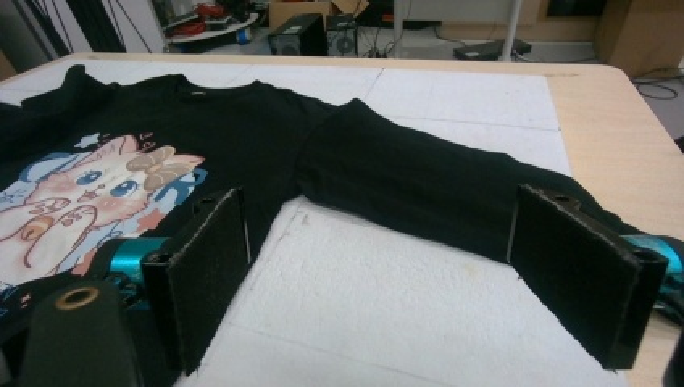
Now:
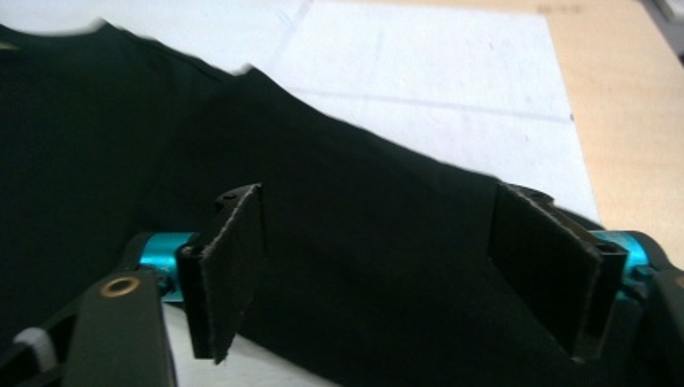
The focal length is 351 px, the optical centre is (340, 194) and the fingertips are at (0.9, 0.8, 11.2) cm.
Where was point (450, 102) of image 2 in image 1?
[478, 121]
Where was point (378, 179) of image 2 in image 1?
[433, 154]
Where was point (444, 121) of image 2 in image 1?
[474, 130]
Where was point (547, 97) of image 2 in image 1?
[543, 118]
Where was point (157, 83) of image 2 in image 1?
[294, 110]
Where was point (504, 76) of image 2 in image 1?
[514, 108]
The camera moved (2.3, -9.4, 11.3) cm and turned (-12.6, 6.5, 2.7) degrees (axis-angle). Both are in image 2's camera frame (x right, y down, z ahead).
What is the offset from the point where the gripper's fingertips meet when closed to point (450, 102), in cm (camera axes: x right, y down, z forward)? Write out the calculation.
Match in image 1: (478, 121)
Lens distortion: small
With the camera's turn undone = (478, 121) rotated by (12.6, -6.5, -2.7) degrees = (437, 34)
Shift in y = 34 − 102 = -68 px
Pixels from centre = 34 − 194 = -160 px
Depth = (focal length × move down − pixels from centre × move ahead) / shift = (351 × (-9.4) − (-160) × 11.3) / (-68) = (-3299.4 − (-1808)) / (-68) = -1491.4 / (-68) = 21.9 cm
Right of the camera = (x − centre x) × depth / focal length = (450 − 340) × 21.9 / 351 = 6.9 cm
Down from the camera = (y − centre y) × depth / focal length = (102 − 194) × 21.9 / 351 = -5.7 cm
From the fingertips = (right, down, depth) − fingertips = (6.9, -5.7, 21.9) − (0.9, 0.8, 11.2) = (6.0, -6.5, 10.7) cm
Between the fingers? no
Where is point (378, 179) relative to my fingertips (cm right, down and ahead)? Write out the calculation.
Match in image 1: (433, 154)
Lens distortion: small
With the camera's turn undone = (433, 154) rotated by (12.6, -6.5, -2.7) degrees = (391, 71)
Shift in y = 71 − 179 = -108 px
Pixels from centre = 71 − 194 = -123 px
Depth = (focal length × move down − pixels from centre × move ahead) / shift = (351 × (-9.4) − (-123) × 11.3) / (-108) = (-3299.4 − (-1389.9)) / (-108) = -1909.5 / (-108) = 17.7 cm
Right of the camera = (x − centre x) × depth / focal length = (378 − 340) × 17.7 / 351 = 1.9 cm
Down from the camera = (y − centre y) × depth / focal length = (179 − 194) × 17.7 / 351 = -0.8 cm
From the fingertips = (right, down, depth) − fingertips = (1.9, -0.8, 17.7) − (0.9, 0.8, 11.2) = (1.0, -1.6, 6.5) cm
Between the fingers? no
